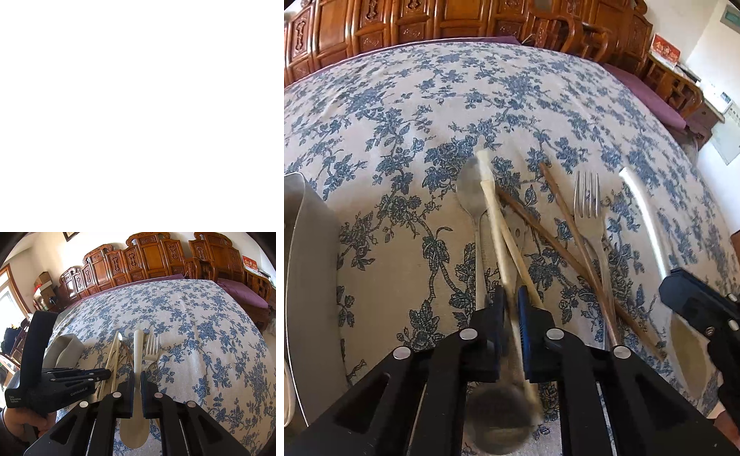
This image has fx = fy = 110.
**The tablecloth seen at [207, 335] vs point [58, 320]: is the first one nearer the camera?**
Yes.

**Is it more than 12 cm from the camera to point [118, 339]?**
Yes.

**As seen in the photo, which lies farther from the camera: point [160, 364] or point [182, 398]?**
Point [160, 364] is farther.

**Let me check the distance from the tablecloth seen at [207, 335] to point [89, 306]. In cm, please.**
They're about 62.7 cm apart.

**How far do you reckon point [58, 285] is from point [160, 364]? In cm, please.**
The distance is about 234.5 cm.

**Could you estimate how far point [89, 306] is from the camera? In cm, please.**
The camera is 57.1 cm from point [89, 306].

